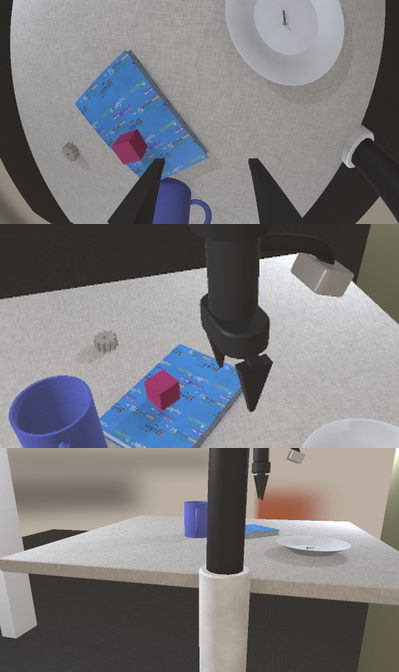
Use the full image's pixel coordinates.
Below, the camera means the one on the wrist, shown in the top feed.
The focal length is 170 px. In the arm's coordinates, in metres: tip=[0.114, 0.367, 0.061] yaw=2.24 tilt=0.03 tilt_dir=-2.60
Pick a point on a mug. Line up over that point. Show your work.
Mug: at (175, 212)
Spot straight below the gripper: (206, 104)
Offset right in the image ≈ -0.044 m
Offset up in the image ≈ -0.143 m
Image right, in the arm's axes = (cos(yaw), sin(yaw)) = (cos(2.24), sin(2.24)) = (-0.620, 0.784)
Image up, in the arm's axes = (-sin(yaw), cos(yaw)) = (-0.784, -0.620)
Move = offset right * image right + offset up * image up = -0.044 * (-0.620, 0.784) + (-0.143) * (-0.784, -0.620) = (0.139, 0.054) m
New position = tip + move = (0.114, 0.367) + (0.139, 0.054) = (0.253, 0.421) m
Length of the move = sqrt(0.139^2 + 0.054^2) = 0.149 m
Lined up already (within 0.02 m)? 0.149 >= 0.02, so no
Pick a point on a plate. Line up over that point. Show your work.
Plate: at (305, 19)
Spot straight below the gripper: (206, 104)
Offset right in the image ≈ 0.130 m
Offset up in the image ≈ 0.121 m
Image right, in the arm's axes = (cos(yaw), sin(yaw)) = (cos(2.24), sin(2.24)) = (-0.620, 0.784)
Image up, in the arm's axes = (-sin(yaw), cos(yaw)) = (-0.784, -0.620)
Move = offset right * image right + offset up * image up = 0.130 * (-0.620, 0.784) + 0.121 * (-0.784, -0.620) = (-0.175, 0.027) m
New position = tip + move = (0.114, 0.367) + (-0.175, 0.027) = (-0.061, 0.394) m
Length of the move = sqrt((-0.175)^2 + 0.027^2) = 0.177 m
Lined up already (within 0.02 m)? 0.177 >= 0.02, so no
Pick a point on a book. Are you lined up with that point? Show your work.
Book: at (142, 111)
Spot straight below the gripper: (206, 104)
Offset right in the image ≈ -0.082 m
Offset up in the image ≈ -0.002 m
Image right, in the arm's axes = (cos(yaw), sin(yaw)) = (cos(2.24), sin(2.24)) = (-0.620, 0.784)
Image up, in the arm's axes = (-sin(yaw), cos(yaw)) = (-0.784, -0.620)
Move = offset right * image right + offset up * image up = -0.082 * (-0.620, 0.784) + (-0.002) * (-0.784, -0.620) = (0.052, -0.063) m
New position = tip + move = (0.114, 0.367) + (0.052, -0.063) = (0.166, 0.304) m
Length of the move = sqrt(0.052^2 + (-0.063)^2) = 0.082 m
Lined up (within 0.02 m)? 0.082 >= 0.02, so no
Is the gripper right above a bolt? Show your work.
Bolt: at (284, 18)
Spot straight below the gripper: (206, 104)
Offset right in the image ≈ 0.096 m
Offset up in the image ≈ 0.115 m
Image right, in the arm's axes = (cos(yaw), sin(yaw)) = (cos(2.24), sin(2.24)) = (-0.620, 0.784)
Image up, in the arm's axes = (-sin(yaw), cos(yaw)) = (-0.784, -0.620)
Move = offset right * image right + offset up * image up = 0.096 * (-0.620, 0.784) + 0.115 * (-0.784, -0.620) = (-0.150, 0.004) m
New position = tip + move = (0.114, 0.367) + (-0.150, 0.004) = (-0.036, 0.371) m
Length of the move = sqrt((-0.150)^2 + 0.004^2) = 0.150 m
Lined up (within 0.02 m)? 0.150 >= 0.02, so no
